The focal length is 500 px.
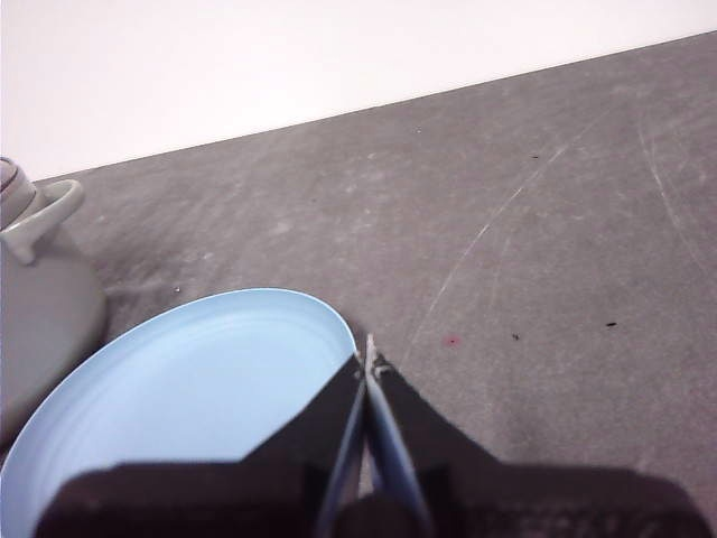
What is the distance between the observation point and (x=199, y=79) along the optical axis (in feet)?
2.53

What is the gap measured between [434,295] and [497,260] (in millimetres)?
57

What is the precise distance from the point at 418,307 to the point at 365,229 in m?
0.13

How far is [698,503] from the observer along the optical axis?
20.2 centimetres

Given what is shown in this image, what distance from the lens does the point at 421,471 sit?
7.3 cm

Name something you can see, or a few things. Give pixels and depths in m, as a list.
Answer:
- plate [191,393]: 0.320 m

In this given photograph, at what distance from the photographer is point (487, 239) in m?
0.39

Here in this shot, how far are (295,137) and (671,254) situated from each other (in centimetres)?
53.7

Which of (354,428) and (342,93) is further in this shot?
(342,93)

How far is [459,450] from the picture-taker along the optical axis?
3.25 inches

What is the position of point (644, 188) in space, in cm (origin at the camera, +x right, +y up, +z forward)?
(21.7, 6.2, 39.8)

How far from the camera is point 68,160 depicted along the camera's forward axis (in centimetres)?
85.7

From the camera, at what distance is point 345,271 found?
405 millimetres

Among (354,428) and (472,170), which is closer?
(354,428)

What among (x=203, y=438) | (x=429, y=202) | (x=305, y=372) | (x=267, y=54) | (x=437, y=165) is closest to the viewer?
(x=203, y=438)

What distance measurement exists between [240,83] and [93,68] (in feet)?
0.73

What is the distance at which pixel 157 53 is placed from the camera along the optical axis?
2.467 ft

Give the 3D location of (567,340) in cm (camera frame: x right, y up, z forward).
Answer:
(11.4, -4.2, 28.9)
